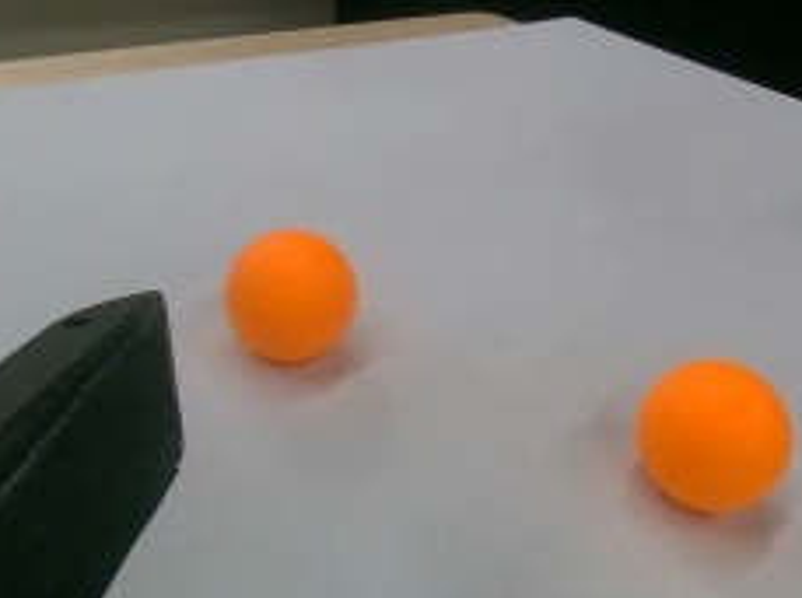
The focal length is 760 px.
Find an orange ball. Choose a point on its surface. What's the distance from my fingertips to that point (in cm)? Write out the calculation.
Where the fingertips would meet: pixel (516, 323), depth ≈ 11.4 cm
Orange ball: pixel (288, 285), depth ≈ 21.9 cm
Ahead = object depth − fingertip depth = 21.9 − 11.4 = 10.5 cm
Right of the fingertips ≈ -5.7 cm
Down from the fingertips ≈ -0.4 cm
Total distance = √(ahead² + right² + down²) = √(10.5² + (-5.7)² + (-0.4)²) = 12.0 cm
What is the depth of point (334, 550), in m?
0.18
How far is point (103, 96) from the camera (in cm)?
37.8
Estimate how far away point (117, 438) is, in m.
0.07
